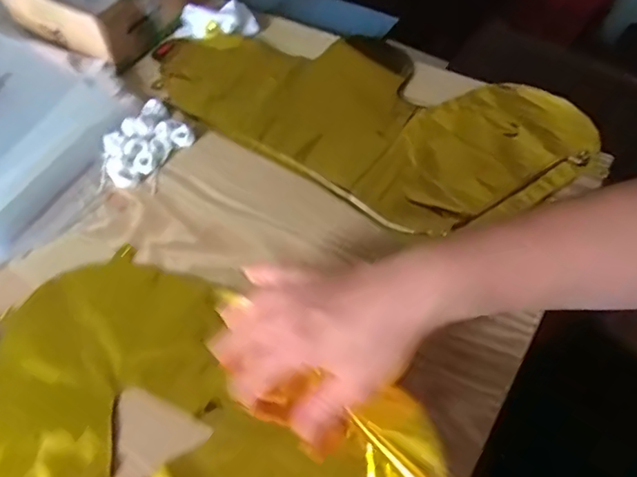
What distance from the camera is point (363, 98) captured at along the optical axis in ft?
1.772

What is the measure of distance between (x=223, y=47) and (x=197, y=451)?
427mm

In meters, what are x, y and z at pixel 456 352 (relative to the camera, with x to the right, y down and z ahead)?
(0.102, 0.084, 0.399)

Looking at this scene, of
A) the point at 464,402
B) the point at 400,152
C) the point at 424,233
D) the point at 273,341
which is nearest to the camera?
the point at 273,341

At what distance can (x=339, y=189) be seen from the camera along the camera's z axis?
494 mm

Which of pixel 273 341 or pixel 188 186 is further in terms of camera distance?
pixel 188 186

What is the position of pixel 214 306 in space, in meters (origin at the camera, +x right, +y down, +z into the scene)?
(-0.082, 0.054, 0.433)

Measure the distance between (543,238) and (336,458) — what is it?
0.209 meters

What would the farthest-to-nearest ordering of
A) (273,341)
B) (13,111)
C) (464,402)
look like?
(13,111) → (464,402) → (273,341)

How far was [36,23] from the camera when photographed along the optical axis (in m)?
0.645

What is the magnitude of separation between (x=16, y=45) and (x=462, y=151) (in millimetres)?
515

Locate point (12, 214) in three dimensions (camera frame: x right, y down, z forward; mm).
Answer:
(-280, -21, 503)

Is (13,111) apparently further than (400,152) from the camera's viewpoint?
Yes

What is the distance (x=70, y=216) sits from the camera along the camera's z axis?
1.648ft

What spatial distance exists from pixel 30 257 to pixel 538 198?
44.1 centimetres

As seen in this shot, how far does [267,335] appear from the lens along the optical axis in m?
0.349

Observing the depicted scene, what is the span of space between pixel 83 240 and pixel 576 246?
0.395 m

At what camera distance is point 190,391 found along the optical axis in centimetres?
39.9

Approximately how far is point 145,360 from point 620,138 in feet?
3.267

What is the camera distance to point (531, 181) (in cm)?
47.8

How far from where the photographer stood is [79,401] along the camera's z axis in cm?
40.1

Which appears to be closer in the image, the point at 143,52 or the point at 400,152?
the point at 400,152

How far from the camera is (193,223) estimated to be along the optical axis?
486 millimetres
